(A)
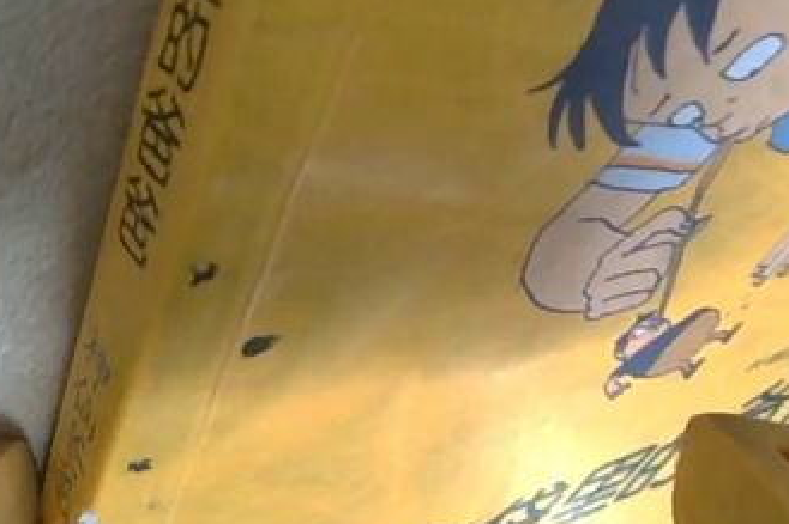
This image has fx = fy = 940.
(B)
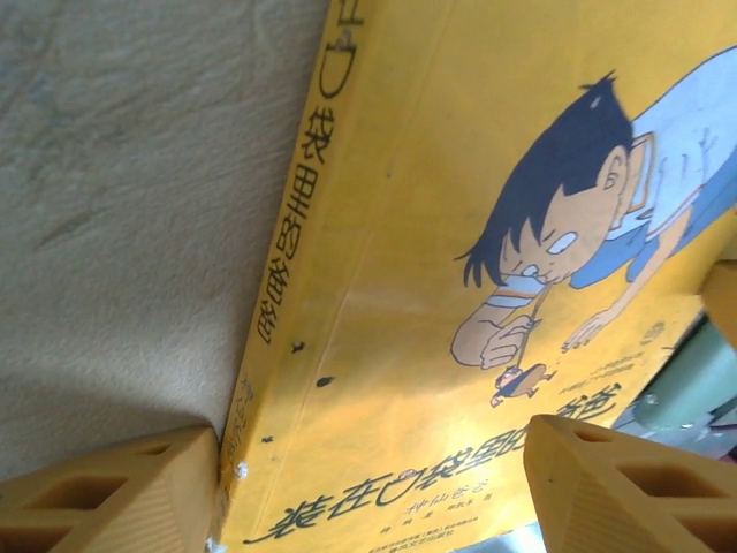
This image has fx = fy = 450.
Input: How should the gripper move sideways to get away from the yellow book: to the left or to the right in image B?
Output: left
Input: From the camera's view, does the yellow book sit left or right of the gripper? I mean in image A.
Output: right
